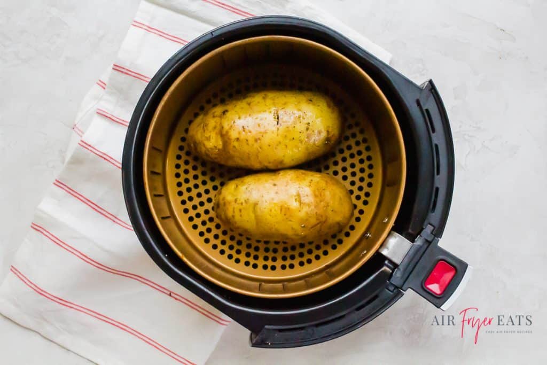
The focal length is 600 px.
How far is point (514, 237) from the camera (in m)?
0.579
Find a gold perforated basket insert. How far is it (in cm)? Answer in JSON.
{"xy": [204, 178], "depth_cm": 53.3}
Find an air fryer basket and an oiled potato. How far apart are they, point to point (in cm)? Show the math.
Air fryer basket: at (382, 265), depth ≈ 46.5 cm
Oiled potato: at (267, 130), depth ≈ 48.7 cm
Difference in the image plane ≈ 13.8 cm
Depth difference = 48.7 − 46.5 = 2.2 cm
Straight-line distance = √(difference in the image plane² + depth difference²) = √(13.8² + 2.2²) = 14.0 cm
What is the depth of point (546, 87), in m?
0.582
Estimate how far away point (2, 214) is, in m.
0.596
